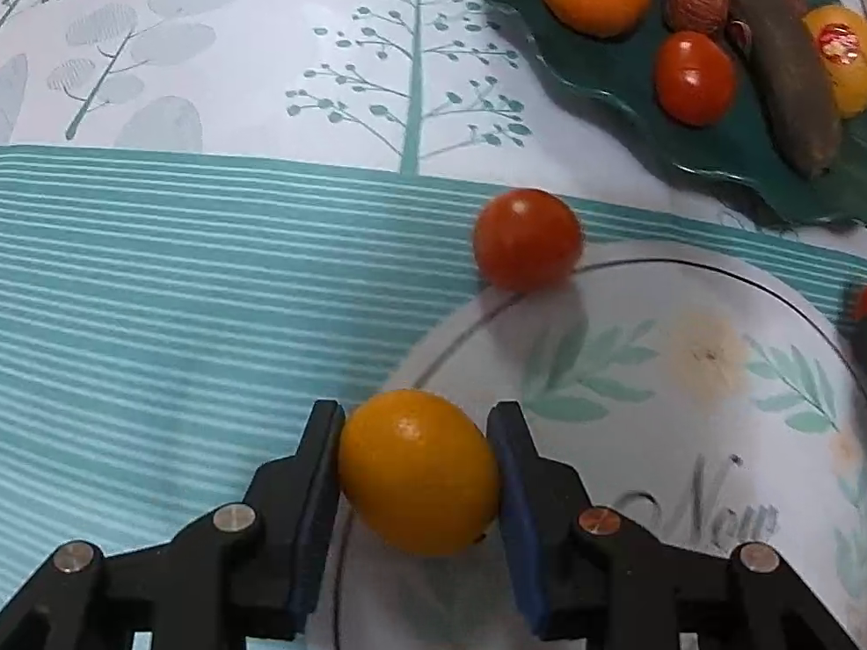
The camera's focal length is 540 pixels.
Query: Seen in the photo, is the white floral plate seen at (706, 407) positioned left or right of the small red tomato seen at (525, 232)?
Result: Right
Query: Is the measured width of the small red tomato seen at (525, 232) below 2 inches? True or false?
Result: True
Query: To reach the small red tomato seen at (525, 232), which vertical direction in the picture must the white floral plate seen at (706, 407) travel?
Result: Up
